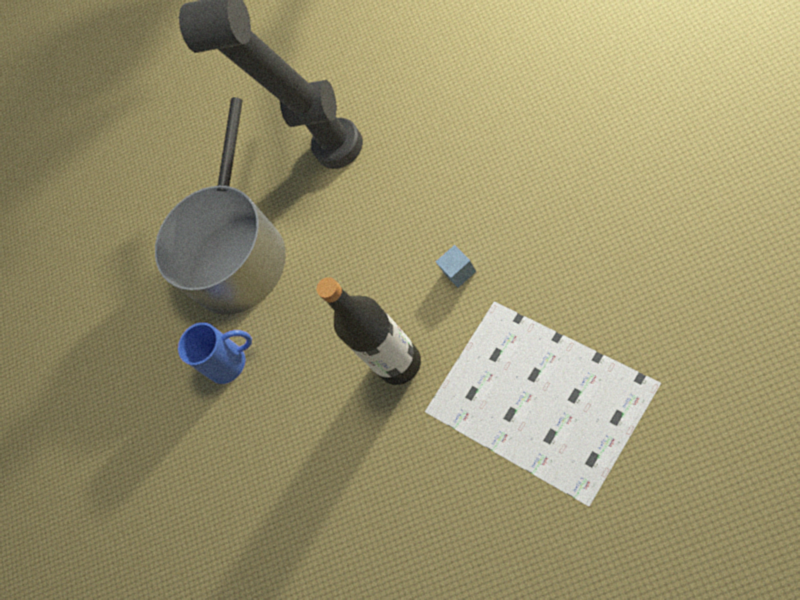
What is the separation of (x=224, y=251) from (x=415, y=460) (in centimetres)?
56.0

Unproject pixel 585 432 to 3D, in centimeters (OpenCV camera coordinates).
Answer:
(27.4, 19.6, 146.5)

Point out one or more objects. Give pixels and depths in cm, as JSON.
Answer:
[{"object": "pot", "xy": [221, 241], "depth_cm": 183.2}, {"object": "mug", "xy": [222, 357], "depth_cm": 164.7}]

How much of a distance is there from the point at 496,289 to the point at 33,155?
109.1 centimetres

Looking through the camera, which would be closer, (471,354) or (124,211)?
(471,354)

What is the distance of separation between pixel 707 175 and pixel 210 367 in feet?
2.82

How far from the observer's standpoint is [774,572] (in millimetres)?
1306

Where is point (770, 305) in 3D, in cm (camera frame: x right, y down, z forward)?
(54.1, 0.8, 145.0)

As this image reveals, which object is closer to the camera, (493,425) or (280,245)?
(493,425)

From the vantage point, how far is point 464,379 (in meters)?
1.56

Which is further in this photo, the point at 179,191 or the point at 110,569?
the point at 179,191

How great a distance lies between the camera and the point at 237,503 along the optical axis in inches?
63.30

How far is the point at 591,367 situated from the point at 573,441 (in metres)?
0.12

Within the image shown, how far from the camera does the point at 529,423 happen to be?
1499 millimetres

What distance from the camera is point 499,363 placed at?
1.55m

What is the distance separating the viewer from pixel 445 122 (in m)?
1.78

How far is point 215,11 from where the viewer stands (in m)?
1.37

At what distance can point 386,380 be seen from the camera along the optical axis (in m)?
1.59
